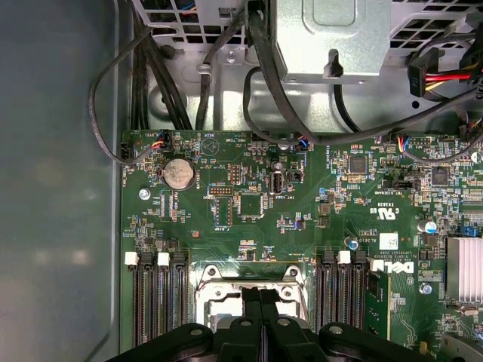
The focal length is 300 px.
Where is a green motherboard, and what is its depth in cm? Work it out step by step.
Pixel: (344, 226)
Opposite edges: (121, 239), (447, 247)
Span in the image = √((447 − 121)² + (247 − 239)²) = 326 px
Actual span ≈ 22.6 cm
Depth = focal length × actual span ÷ span in the image = 300 × 22.6 ÷ 326 = 20.8 cm
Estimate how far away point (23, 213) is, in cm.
11.4
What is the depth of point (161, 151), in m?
0.204
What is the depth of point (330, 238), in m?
0.205
